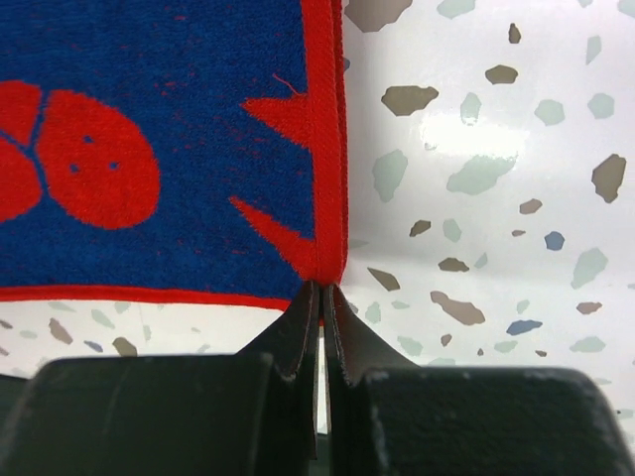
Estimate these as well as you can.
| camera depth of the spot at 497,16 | 12.3 centimeters |
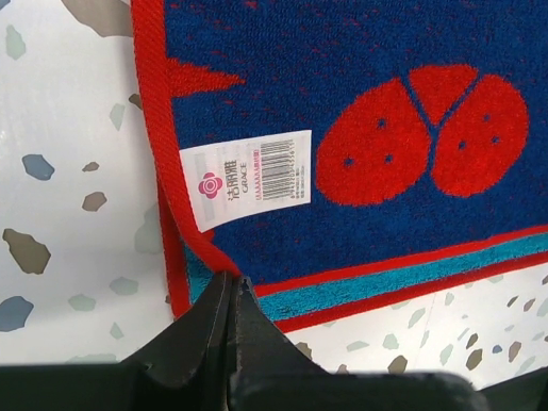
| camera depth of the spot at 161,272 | 16.2 centimeters |
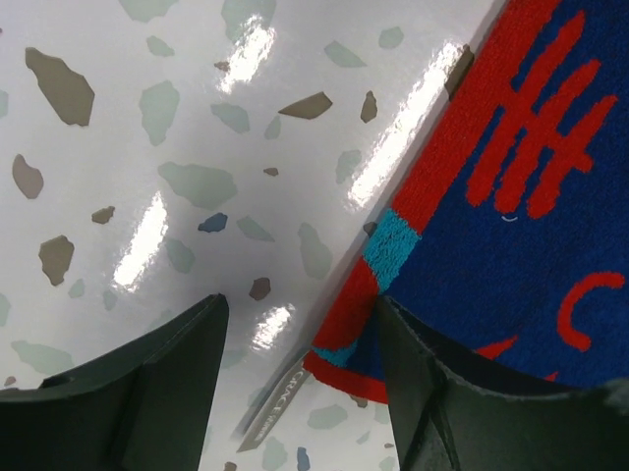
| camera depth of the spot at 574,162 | 15.2 centimeters |
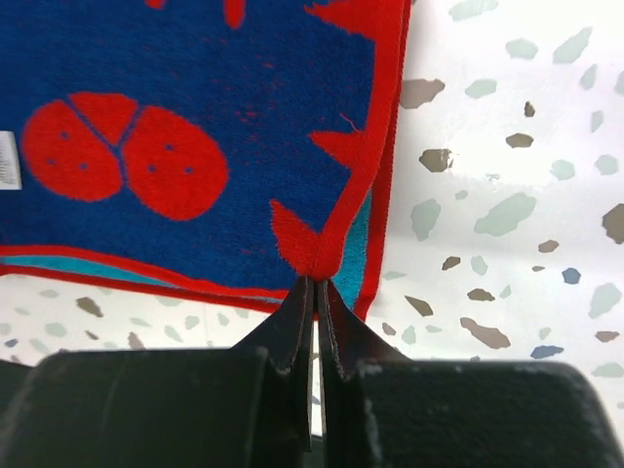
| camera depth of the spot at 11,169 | 20.3 centimeters |
